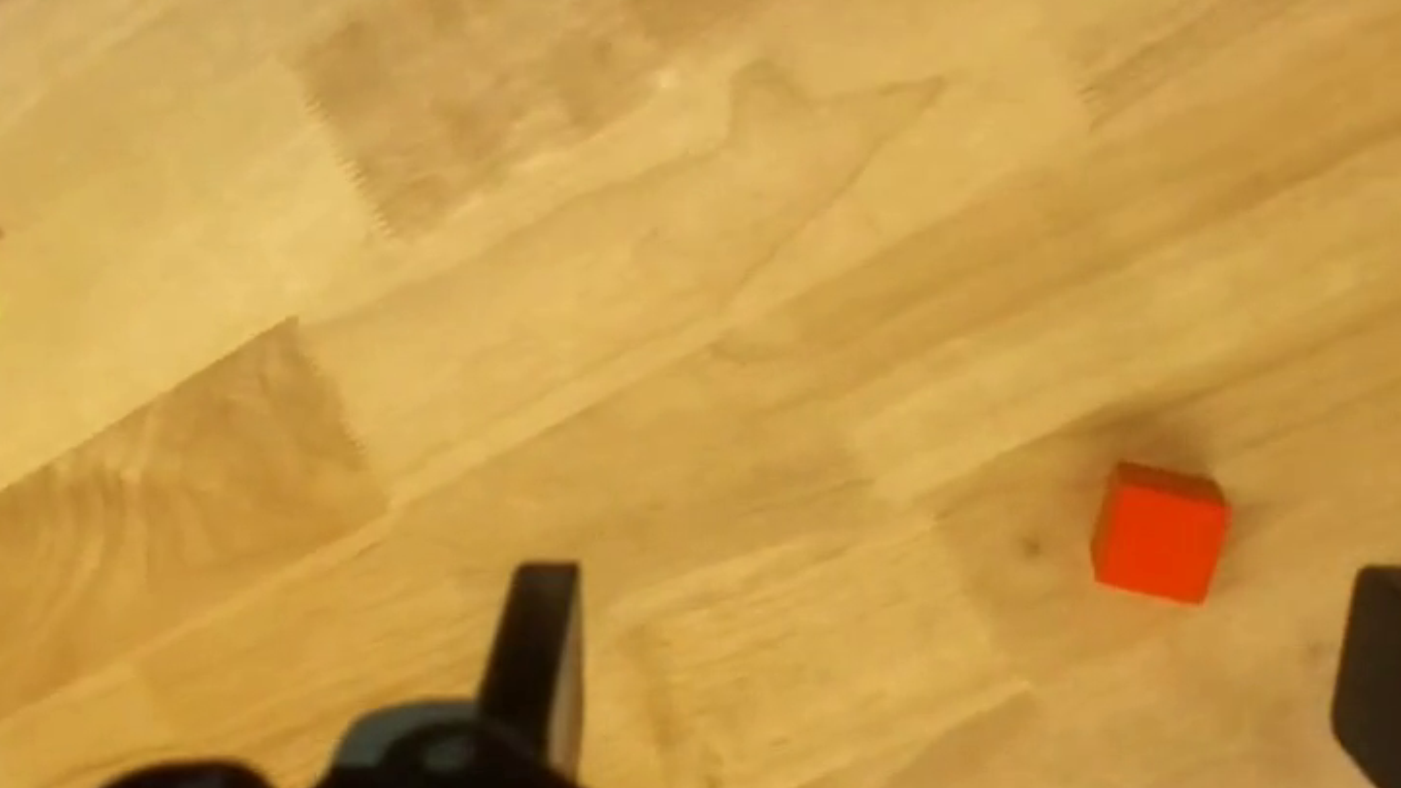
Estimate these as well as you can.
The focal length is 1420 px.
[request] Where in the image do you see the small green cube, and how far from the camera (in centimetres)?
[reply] Not in the image.
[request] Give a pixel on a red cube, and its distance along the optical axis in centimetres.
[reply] (1159, 534), 42.3cm
